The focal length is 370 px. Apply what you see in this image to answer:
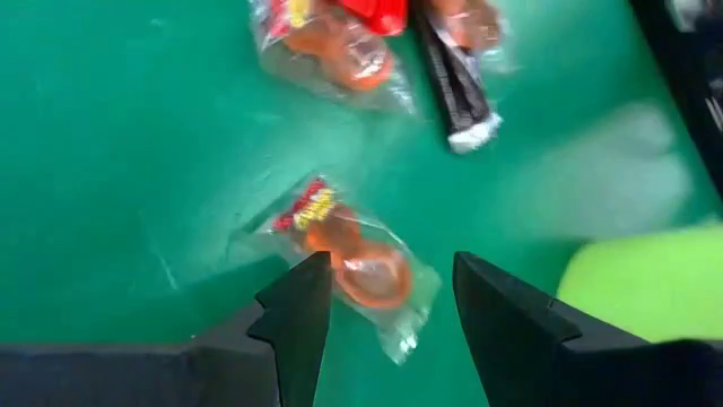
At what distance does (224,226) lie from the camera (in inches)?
4.43

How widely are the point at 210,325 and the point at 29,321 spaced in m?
0.04

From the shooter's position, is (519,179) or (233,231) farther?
(519,179)

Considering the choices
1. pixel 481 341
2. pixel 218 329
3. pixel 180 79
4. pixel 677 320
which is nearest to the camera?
pixel 218 329

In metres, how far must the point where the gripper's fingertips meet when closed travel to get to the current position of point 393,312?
0.04

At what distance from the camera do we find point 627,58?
0.26 metres

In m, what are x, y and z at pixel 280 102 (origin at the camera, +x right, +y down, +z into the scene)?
(-0.028, -0.036, 0.125)

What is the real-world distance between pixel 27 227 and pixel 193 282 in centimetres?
4.1

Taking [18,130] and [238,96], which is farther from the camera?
[238,96]

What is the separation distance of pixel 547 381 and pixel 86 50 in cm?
13.4

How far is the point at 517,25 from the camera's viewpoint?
0.20 m

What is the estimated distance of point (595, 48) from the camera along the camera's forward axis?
23.9 centimetres

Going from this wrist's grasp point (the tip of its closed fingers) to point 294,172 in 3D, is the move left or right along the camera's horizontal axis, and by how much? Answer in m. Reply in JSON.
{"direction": "left", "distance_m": 0.034}

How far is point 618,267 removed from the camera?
177mm

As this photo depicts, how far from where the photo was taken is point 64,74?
0.10 metres

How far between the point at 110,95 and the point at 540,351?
0.398 feet

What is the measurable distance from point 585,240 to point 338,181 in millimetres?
164

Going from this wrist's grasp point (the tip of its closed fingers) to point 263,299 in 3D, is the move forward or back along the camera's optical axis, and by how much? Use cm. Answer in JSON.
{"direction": "back", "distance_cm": 3.6}

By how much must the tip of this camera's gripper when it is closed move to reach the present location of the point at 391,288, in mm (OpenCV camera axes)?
(0, 11, 23)

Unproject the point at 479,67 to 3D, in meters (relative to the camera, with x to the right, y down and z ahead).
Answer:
(0.057, -0.068, 0.179)

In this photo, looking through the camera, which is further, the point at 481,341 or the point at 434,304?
the point at 434,304

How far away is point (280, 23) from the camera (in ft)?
0.40

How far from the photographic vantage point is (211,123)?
11.3 centimetres

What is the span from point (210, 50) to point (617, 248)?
0.21 metres

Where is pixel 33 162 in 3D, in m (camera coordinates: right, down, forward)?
(-0.083, -0.011, 0.091)

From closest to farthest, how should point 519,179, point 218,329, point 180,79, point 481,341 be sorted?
point 218,329
point 481,341
point 180,79
point 519,179

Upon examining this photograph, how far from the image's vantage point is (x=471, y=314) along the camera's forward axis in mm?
92
